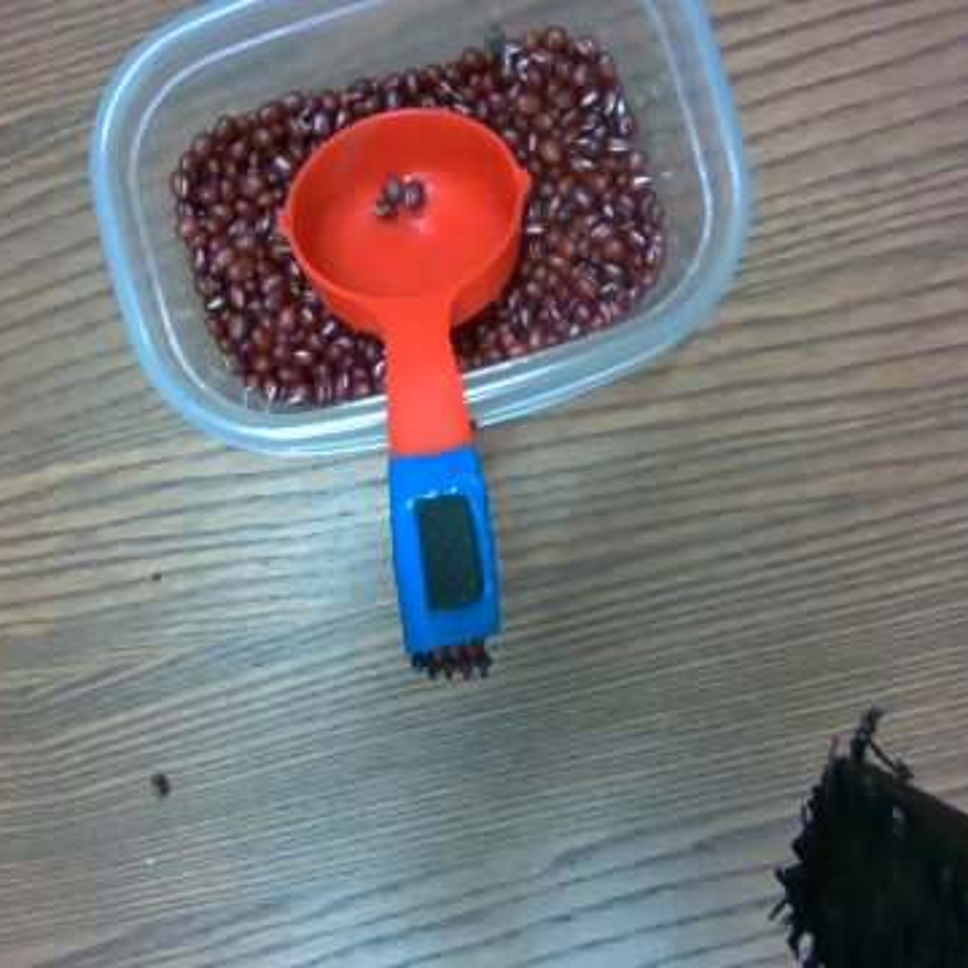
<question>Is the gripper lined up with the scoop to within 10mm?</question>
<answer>No</answer>
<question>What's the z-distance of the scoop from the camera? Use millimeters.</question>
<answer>256mm</answer>
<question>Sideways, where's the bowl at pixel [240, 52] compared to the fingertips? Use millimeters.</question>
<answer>40mm left</answer>
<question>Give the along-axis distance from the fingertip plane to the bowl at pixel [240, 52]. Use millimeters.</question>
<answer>180mm</answer>
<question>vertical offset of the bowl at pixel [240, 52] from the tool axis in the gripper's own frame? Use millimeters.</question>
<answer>78mm up</answer>
